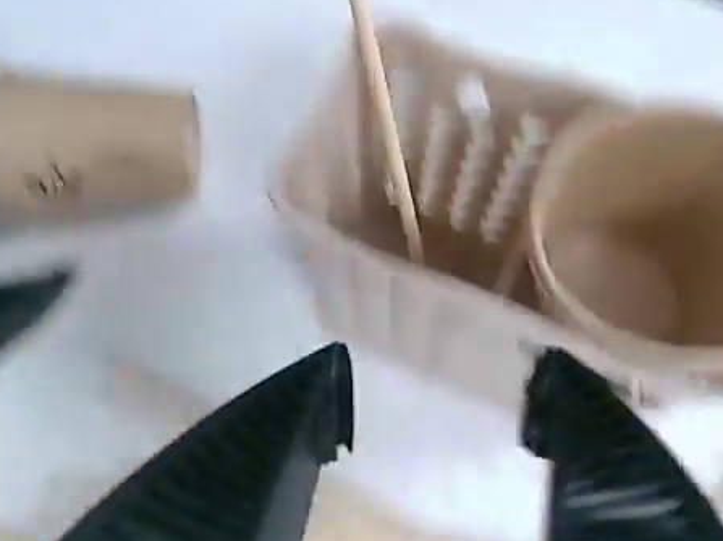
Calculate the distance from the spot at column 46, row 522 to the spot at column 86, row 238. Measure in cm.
Roughly 13.3 centimetres in a straight line.
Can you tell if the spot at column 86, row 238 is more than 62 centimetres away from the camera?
no
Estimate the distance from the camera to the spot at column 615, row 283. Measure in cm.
34.7 centimetres from the camera.
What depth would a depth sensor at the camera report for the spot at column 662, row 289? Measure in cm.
That's 34.4 centimetres.
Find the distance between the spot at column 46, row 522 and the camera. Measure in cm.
The camera is 33.0 centimetres from the spot at column 46, row 522.
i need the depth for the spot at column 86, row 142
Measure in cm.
It's 32.0 centimetres away.
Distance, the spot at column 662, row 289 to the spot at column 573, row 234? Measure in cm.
Approximately 4.9 centimetres.
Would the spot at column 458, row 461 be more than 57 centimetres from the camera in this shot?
no
